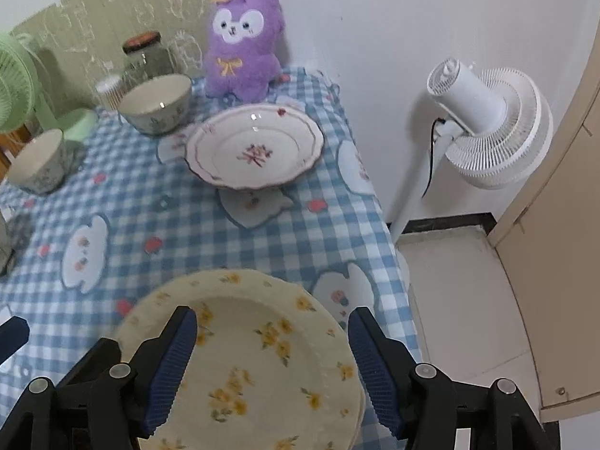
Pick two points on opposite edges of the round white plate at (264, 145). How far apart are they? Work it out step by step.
True size ~ 17.5 cm
Edge pixels: (186, 153), (324, 140)
Size in pixels = sqrt((324 - 186)**2 + (153 - 140)**2) = 139 px
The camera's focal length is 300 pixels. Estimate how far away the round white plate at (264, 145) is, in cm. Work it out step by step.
Distance from the camera = focal length * true size / size in pixels = 300 * 17.5 / 139 = 37.8 cm
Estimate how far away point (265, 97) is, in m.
0.47
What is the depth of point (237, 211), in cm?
33.7
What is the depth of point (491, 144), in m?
0.43
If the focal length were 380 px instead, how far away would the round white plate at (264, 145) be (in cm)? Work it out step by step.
Distance from the camera = focal length * true size / size in pixels = 380 * 17.5 / 139 = 47.8 cm
